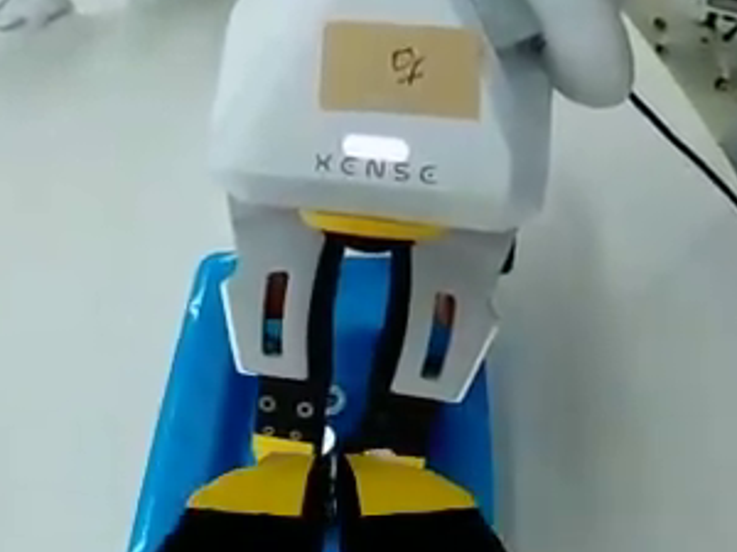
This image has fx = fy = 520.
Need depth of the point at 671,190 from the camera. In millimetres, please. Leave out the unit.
329

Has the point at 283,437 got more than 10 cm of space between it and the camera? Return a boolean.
True

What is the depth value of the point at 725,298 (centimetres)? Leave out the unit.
27.2

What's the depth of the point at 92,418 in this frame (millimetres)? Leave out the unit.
226

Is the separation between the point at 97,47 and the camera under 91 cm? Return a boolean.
True

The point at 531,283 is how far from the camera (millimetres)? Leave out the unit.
282

